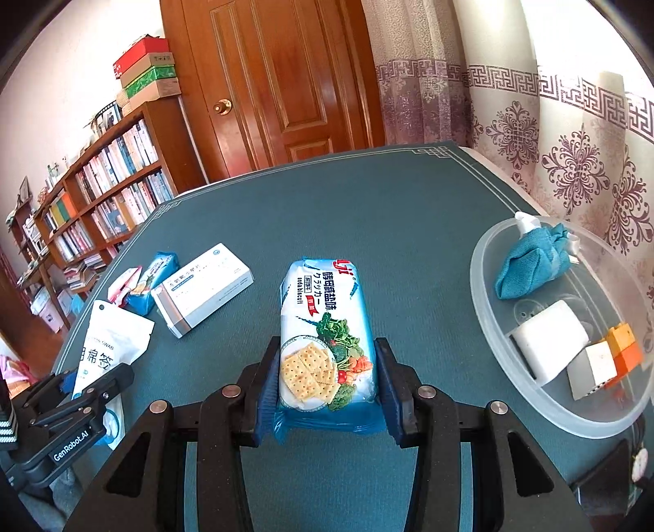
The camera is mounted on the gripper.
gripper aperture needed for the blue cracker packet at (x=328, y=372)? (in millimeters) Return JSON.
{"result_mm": 40}
